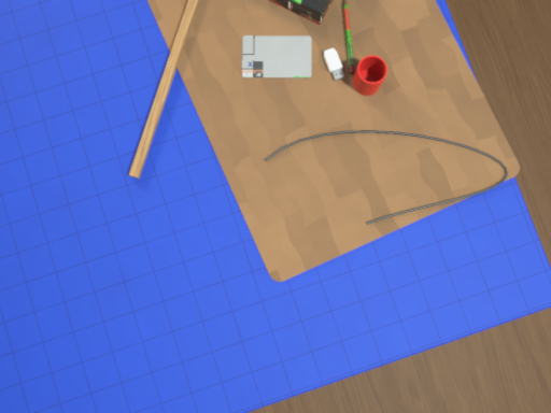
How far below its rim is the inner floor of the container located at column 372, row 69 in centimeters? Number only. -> 4
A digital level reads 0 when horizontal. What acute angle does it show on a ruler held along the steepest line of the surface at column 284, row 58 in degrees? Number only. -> 0
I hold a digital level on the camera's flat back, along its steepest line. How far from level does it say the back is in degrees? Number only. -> 8
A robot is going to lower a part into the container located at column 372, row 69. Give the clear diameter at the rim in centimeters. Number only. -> 3
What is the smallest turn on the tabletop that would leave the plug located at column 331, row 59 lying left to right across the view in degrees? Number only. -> 70
